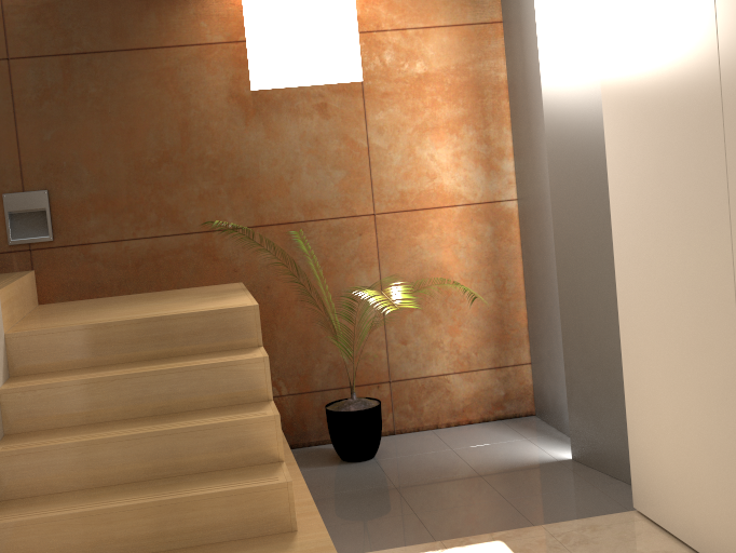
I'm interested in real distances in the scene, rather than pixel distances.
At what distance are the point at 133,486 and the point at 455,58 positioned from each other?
2.90m

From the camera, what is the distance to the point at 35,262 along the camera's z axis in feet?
15.8

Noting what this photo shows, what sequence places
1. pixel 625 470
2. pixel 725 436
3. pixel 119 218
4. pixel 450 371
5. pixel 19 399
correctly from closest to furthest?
pixel 725 436
pixel 19 399
pixel 625 470
pixel 119 218
pixel 450 371

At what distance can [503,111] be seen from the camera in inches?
207

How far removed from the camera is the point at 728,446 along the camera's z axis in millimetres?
3098

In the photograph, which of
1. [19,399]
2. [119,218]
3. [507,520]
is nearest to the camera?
[19,399]

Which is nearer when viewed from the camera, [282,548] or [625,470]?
[282,548]

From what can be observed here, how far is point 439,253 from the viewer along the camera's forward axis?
525 centimetres

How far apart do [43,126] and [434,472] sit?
2.59 metres

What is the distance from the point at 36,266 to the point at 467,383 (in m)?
2.39

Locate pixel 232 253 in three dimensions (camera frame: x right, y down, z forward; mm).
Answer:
(-715, -123, 5022)

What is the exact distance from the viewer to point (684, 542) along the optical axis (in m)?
3.49

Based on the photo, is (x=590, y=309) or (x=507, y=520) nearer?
(x=507, y=520)

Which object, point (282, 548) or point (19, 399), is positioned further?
point (19, 399)

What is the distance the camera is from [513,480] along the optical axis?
440 cm

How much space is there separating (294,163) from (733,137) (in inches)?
104

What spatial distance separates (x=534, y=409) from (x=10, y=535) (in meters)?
3.08

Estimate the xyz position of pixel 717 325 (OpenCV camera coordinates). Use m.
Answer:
(1.10, 0.15, 3.07)

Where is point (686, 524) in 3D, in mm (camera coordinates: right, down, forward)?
(1108, 860, 3429)

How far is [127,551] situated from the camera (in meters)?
3.30

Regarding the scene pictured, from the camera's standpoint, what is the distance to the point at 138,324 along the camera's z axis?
3975mm

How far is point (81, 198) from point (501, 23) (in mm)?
2433

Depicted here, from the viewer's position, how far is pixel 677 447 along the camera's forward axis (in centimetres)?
343
